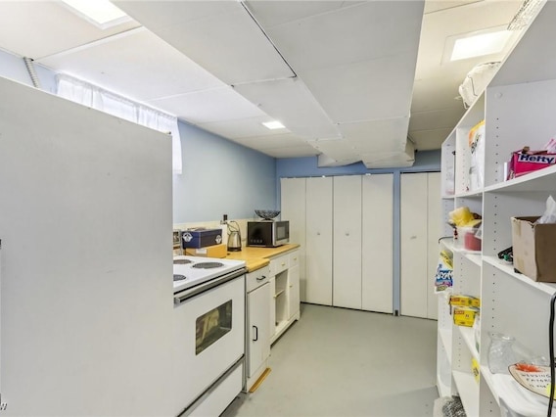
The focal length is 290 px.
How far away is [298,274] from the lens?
3723 millimetres

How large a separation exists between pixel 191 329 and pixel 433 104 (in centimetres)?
244

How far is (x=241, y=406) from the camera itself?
2.08m

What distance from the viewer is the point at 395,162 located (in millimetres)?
3607

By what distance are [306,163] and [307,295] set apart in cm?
200

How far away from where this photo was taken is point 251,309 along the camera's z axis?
2.23m

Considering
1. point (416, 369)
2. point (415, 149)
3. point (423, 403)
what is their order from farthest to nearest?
point (415, 149) > point (416, 369) > point (423, 403)

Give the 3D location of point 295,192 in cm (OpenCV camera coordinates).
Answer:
(25, -25, 443)

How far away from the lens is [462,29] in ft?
4.58

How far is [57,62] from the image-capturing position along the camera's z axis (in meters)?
1.60

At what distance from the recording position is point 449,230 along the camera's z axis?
2374 mm

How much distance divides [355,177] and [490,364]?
126 inches

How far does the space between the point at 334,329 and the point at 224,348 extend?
196cm

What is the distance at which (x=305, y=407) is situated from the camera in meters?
2.09

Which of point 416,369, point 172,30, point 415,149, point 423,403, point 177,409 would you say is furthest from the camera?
point 415,149

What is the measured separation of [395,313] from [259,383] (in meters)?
2.35

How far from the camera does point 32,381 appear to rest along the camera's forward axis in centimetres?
79

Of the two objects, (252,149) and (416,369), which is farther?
(252,149)

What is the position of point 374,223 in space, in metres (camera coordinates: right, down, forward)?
(1.32, 0.21, 4.06)

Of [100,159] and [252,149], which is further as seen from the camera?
[252,149]

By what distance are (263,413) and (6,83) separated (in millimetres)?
2270

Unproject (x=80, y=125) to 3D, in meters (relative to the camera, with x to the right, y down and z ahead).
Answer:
(-0.67, -0.28, 0.94)
